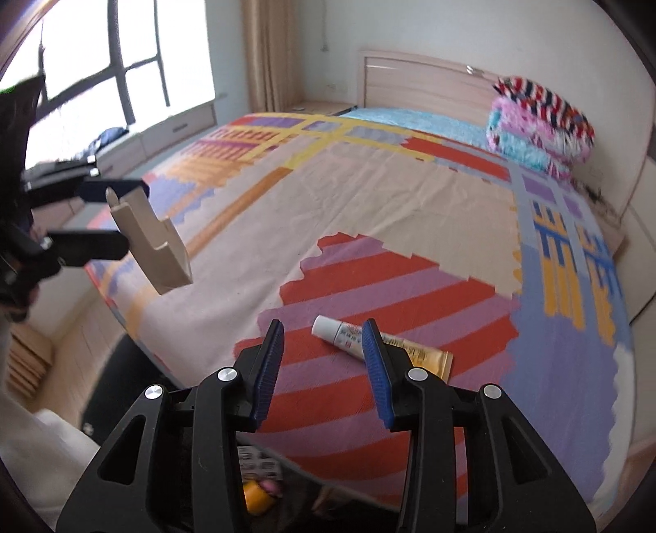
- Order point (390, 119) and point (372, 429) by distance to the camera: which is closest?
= point (372, 429)
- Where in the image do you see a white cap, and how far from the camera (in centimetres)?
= (326, 329), 15.4 centimeters
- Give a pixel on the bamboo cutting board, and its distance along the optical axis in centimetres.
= Can't see any bamboo cutting board
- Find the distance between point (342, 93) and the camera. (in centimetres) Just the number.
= 178.9
